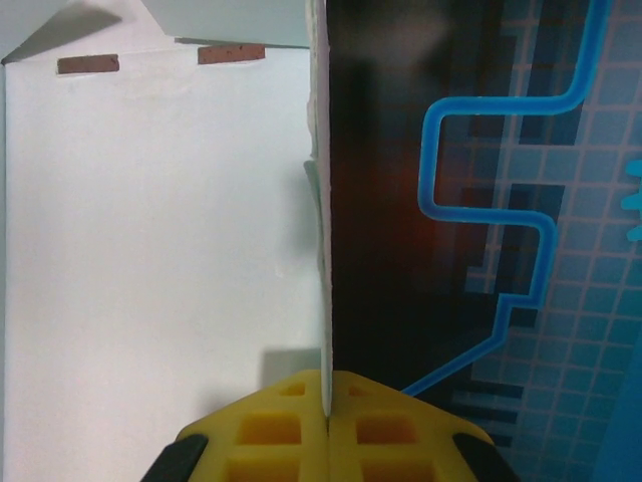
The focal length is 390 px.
Can you estimate how far the point at (468, 44) is from the point at (468, 412)? (in cm) Roughly is fine. Spell it out. Answer: forty-six centimetres
How far back from the lens is the glowing blue trace @ (492, 216)? (in cm) Roughly is fine. Spell it out. Answer: forty-four centimetres
I want to know how far the point at (426, 35) is from the camera. (in cm) Roughly is fine. Spell it out. Answer: thirty-nine centimetres
